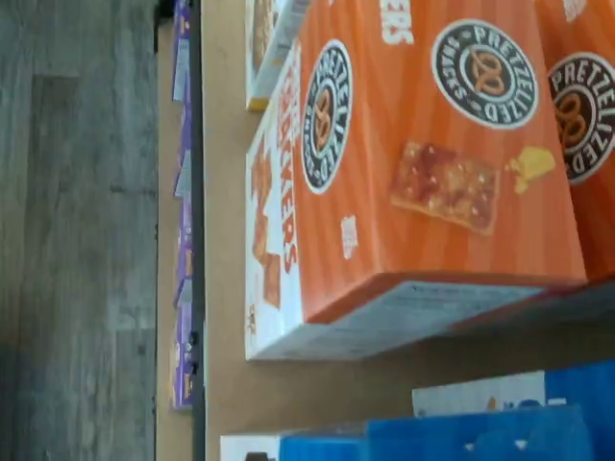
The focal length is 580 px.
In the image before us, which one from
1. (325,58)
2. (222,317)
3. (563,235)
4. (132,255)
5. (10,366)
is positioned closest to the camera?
(563,235)

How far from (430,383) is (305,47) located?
0.23 metres

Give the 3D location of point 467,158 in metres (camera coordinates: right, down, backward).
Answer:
(0.047, -0.025, -0.179)

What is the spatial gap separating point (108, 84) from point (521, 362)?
1.01 meters

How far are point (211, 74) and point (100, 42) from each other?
89.6 cm

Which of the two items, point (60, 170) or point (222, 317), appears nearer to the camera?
point (222, 317)

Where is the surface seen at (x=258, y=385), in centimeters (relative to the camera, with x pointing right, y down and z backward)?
(-3.5, 8.7, -34.8)

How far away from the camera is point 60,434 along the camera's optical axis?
937 mm

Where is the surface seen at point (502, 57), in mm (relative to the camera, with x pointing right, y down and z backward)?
(63, -62, -197)

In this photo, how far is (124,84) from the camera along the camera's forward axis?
1162mm

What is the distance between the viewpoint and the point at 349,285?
7.22 inches

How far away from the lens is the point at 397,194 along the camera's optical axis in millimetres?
170

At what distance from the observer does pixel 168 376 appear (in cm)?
95.0

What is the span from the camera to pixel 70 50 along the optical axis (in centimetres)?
115.3

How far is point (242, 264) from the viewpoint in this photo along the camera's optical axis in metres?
0.37

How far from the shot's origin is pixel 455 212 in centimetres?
17.2

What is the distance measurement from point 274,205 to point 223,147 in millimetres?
121

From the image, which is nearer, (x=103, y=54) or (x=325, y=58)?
(x=325, y=58)

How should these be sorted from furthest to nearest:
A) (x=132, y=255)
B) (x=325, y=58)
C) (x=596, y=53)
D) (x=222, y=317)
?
(x=132, y=255) > (x=222, y=317) > (x=596, y=53) > (x=325, y=58)

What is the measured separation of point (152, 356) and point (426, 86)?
0.93 m

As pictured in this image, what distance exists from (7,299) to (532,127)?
3.247 ft

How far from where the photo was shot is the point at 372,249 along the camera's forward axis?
168mm

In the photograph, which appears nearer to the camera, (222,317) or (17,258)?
(222,317)
